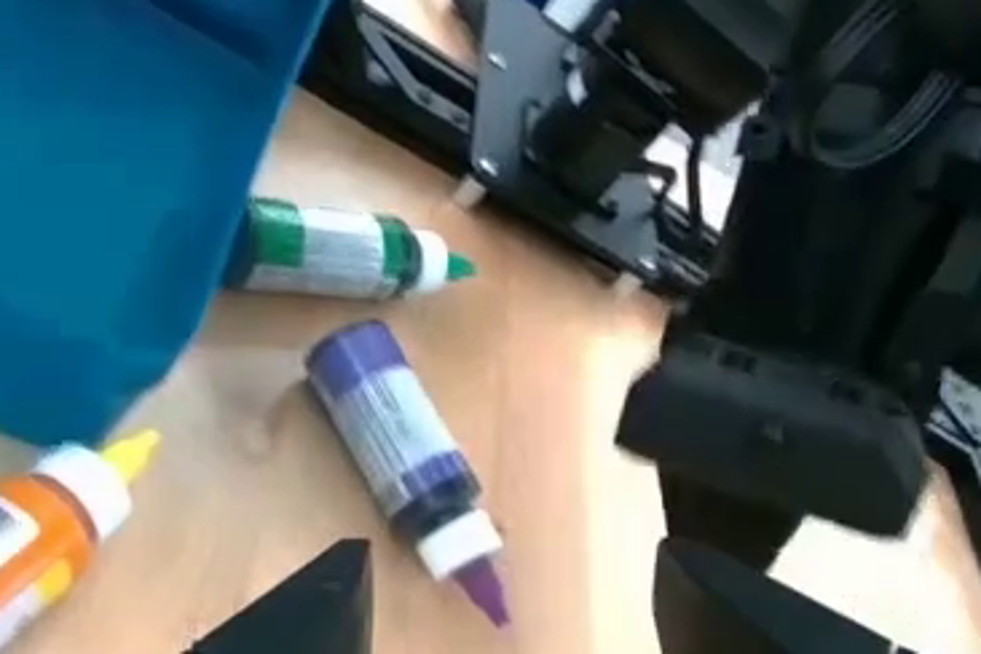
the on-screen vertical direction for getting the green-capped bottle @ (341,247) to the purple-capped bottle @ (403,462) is down
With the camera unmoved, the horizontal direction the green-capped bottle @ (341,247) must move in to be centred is right.
